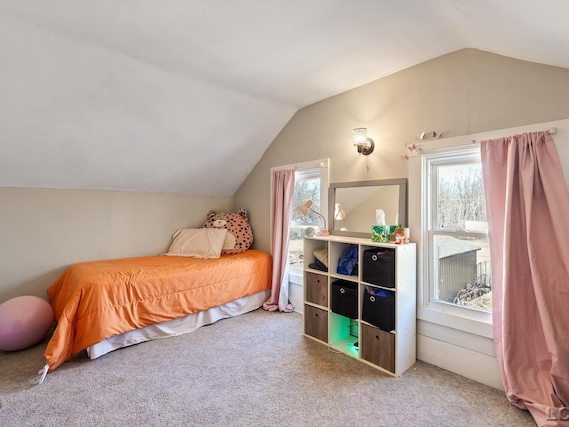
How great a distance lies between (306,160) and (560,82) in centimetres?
210

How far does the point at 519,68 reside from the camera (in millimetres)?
1900

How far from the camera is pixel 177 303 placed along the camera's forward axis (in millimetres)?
2796

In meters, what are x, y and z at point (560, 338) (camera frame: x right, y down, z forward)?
(1.59, 0.72, 1.68)

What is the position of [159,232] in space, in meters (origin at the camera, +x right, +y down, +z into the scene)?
(-1.61, 0.25, 3.76)

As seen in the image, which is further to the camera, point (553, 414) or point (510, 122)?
point (510, 122)

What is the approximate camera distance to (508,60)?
1942 millimetres

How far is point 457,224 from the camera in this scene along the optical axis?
89.2 inches

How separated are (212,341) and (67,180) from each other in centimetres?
220

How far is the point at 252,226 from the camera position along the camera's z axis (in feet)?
13.3

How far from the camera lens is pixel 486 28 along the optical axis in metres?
1.67

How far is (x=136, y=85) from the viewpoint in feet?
7.91

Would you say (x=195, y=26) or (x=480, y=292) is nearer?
(x=195, y=26)

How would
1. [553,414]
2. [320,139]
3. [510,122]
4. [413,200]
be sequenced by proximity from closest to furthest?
[553,414] → [510,122] → [413,200] → [320,139]

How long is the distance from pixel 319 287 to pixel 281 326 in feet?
2.27

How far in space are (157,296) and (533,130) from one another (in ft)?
10.3

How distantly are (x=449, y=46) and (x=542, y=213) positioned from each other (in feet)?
4.27

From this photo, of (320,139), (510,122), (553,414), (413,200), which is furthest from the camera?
(320,139)

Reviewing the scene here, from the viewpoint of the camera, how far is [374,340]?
90.1 inches

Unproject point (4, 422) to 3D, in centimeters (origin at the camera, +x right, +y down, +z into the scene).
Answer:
(-158, 118, 165)

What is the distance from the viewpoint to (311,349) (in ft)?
8.40

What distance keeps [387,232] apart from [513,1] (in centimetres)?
157

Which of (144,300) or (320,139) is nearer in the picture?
(144,300)
